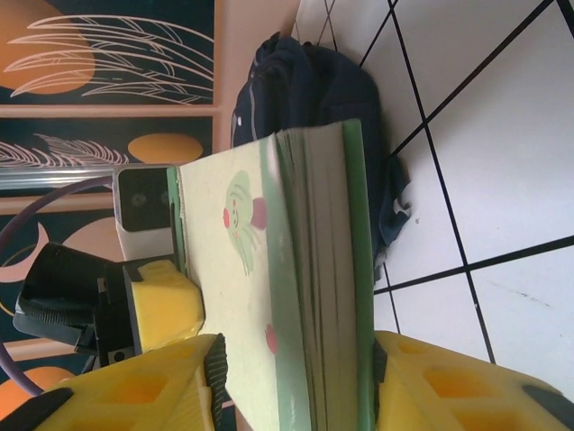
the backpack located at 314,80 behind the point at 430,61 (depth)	9.4 cm.
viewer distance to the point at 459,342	22.3 cm.
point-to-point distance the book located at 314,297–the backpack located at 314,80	28.7 cm.
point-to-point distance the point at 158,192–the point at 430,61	19.6 cm.
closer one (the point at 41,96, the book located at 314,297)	The book located at 314,297.
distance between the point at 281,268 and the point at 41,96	76.4 cm.
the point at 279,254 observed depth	8.0 cm.
